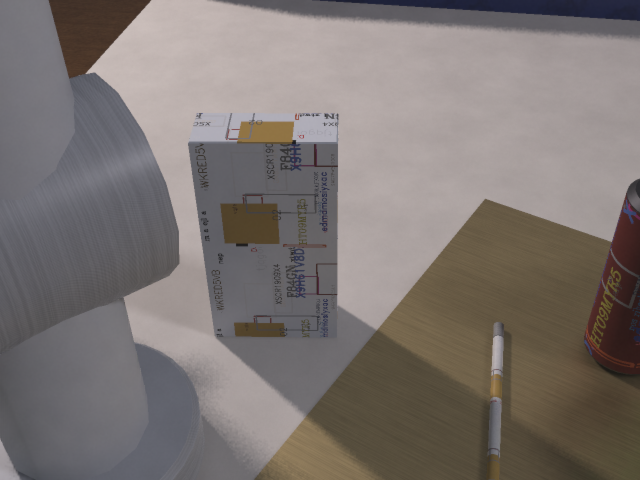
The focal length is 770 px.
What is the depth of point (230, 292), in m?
0.528
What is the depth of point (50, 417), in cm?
38.8
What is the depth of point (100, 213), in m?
0.329
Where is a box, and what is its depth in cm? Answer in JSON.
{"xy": [268, 221], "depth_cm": 48.8}
